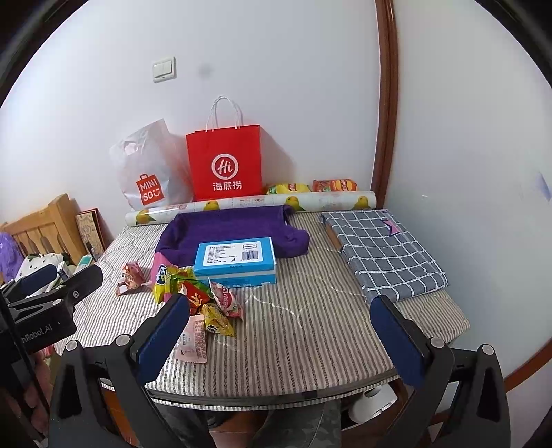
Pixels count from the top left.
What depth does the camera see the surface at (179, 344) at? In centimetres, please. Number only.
27.4
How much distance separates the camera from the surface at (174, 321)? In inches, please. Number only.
3.5
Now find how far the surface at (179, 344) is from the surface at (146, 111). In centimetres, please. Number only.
75.0
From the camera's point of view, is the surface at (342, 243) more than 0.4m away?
yes
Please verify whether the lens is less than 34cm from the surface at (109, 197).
no
